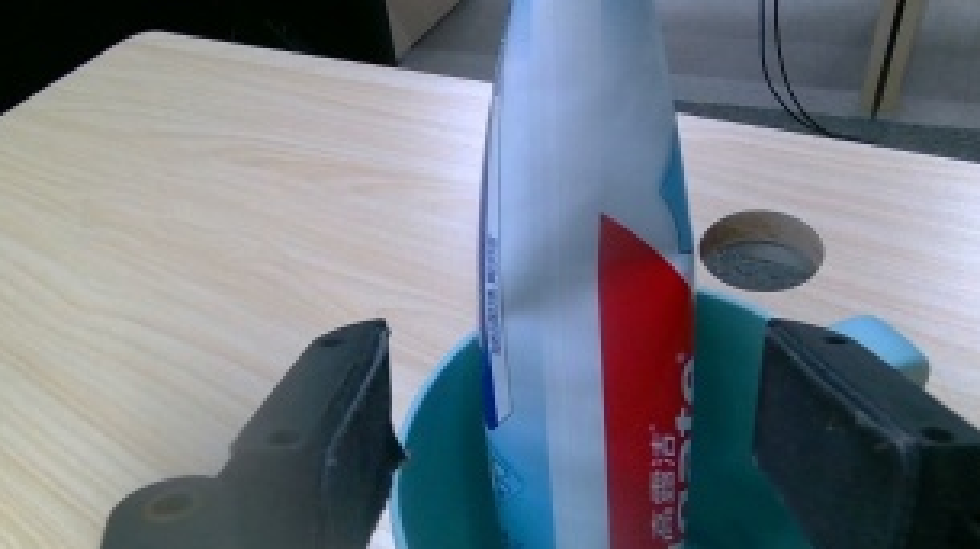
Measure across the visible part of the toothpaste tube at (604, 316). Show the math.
Actual size ≈ 4.0 cm
Edges: (483, 316), (692, 316)
Size in the image = 692 - 483 = 209 px
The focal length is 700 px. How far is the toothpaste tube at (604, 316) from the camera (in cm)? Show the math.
Distance from the camera = focal length * actual size / size in the image = 700 * 4.0 / 209 = 13.4 cm
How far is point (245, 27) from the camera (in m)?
1.471
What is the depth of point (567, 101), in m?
0.112
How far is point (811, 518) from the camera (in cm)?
8.7
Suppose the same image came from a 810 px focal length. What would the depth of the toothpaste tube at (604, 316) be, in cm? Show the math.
Distance from the camera = focal length * actual size / size in the image = 810 * 4.0 / 209 = 15.5 cm
